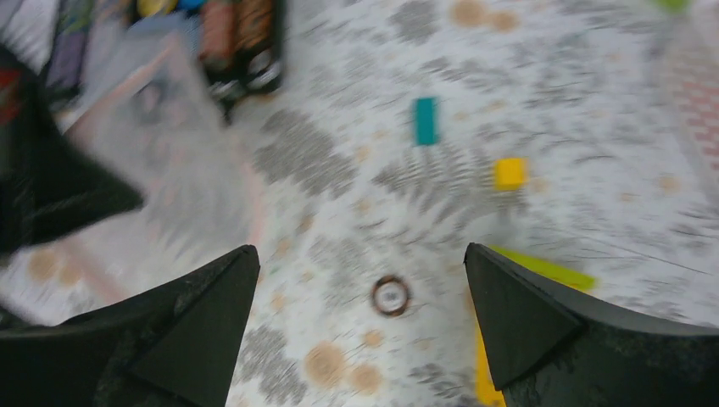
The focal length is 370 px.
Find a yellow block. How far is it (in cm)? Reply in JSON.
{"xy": [510, 167], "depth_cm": 34.7}
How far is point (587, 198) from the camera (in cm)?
35.4
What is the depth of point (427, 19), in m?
0.422
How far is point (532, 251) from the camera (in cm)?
35.2
